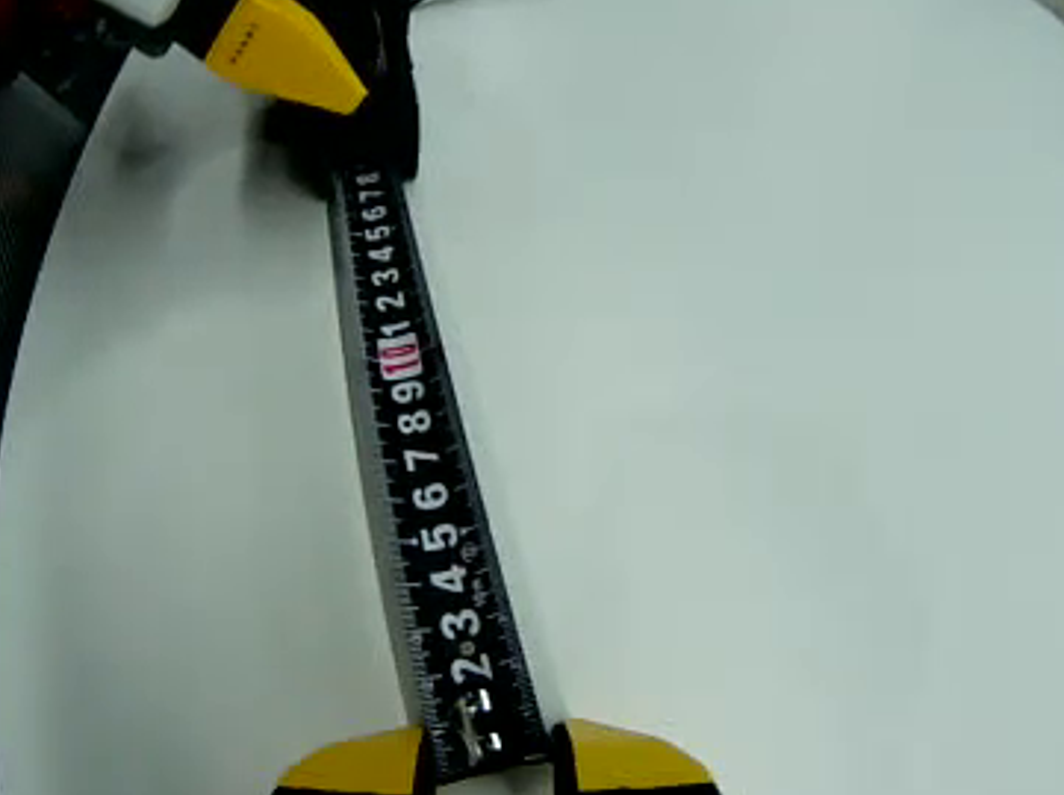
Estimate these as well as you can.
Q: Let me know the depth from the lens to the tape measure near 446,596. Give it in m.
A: 0.129 m
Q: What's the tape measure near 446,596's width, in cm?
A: 2.6 cm
